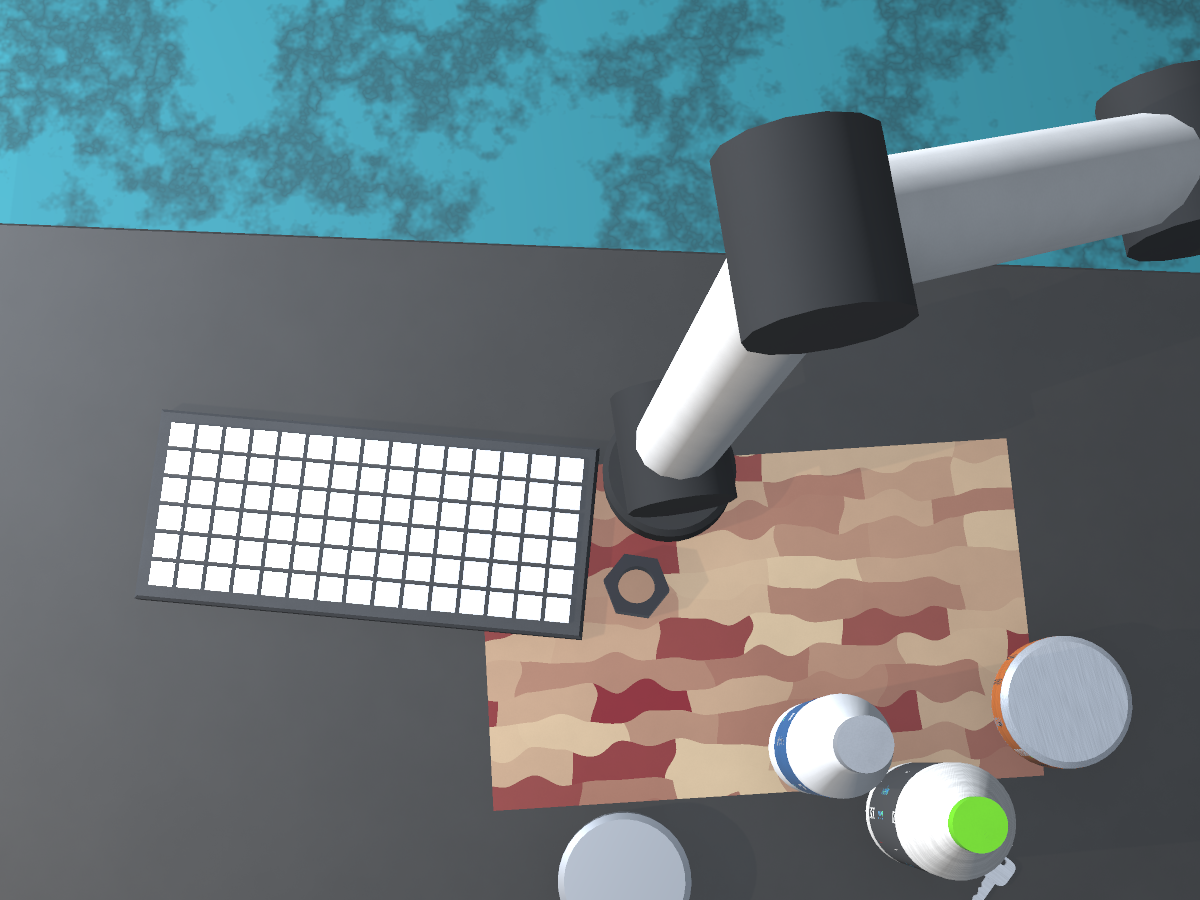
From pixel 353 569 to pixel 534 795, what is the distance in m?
0.192

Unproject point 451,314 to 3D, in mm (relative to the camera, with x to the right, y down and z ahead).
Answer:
(-104, -95, 1141)

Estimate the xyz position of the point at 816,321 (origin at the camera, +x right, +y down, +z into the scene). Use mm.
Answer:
(80, -47, 602)

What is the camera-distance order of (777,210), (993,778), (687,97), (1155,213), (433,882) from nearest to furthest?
(777,210) → (1155,213) → (993,778) → (433,882) → (687,97)

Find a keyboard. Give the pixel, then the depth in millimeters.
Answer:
(369,524), 1096 millimeters

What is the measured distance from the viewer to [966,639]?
1.094m

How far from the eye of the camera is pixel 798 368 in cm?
113.1

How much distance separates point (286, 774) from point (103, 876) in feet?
0.443

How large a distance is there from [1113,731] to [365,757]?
0.487m

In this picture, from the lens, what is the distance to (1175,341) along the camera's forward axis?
1.132m

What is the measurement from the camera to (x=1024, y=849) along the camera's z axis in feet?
3.506

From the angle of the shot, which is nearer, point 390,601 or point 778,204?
point 778,204

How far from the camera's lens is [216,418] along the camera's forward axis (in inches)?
43.86

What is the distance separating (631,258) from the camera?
1147mm

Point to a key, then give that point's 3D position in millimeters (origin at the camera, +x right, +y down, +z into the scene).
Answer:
(995,878), at (257, 279, 1062)

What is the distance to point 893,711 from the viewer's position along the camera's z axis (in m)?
1.086

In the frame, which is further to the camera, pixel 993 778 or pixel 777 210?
pixel 993 778

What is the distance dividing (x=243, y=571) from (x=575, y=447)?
237 millimetres

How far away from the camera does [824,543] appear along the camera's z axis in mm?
1107
